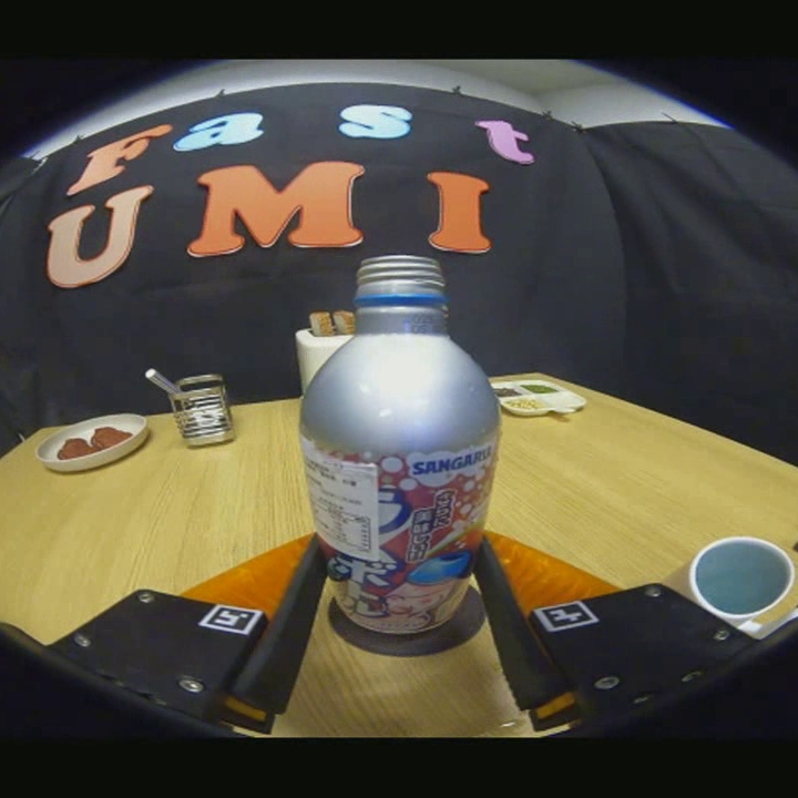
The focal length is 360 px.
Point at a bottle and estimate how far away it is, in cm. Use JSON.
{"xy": [401, 425], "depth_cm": 9.3}
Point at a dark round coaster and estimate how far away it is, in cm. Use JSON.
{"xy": [420, 644], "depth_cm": 15.3}
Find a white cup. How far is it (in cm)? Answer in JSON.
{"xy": [317, 347], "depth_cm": 42.7}
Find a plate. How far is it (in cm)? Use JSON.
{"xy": [125, 422], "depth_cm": 49.2}
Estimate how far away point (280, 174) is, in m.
0.539
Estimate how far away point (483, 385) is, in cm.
10.6
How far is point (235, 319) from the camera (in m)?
0.644
